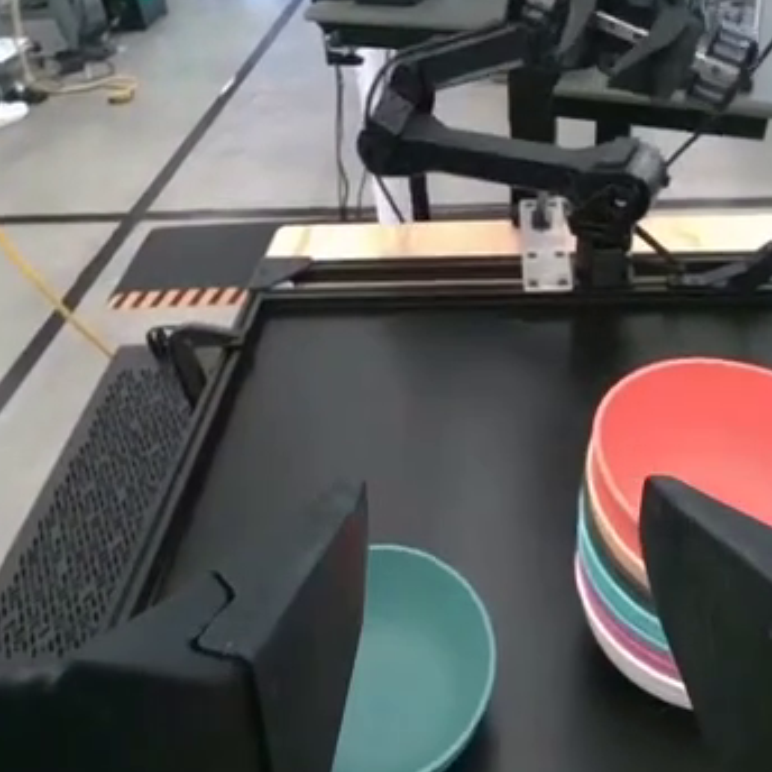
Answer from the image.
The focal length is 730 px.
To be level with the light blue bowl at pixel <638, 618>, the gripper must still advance 210mm.
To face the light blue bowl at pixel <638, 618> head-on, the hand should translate 89mm to the right and 180mm down.
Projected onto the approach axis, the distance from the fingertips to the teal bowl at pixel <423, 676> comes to 269mm.
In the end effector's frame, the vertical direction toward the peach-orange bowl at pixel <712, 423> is down.
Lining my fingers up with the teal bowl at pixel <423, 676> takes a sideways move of 23mm to the left.
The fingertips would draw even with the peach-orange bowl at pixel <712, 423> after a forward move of 280mm.
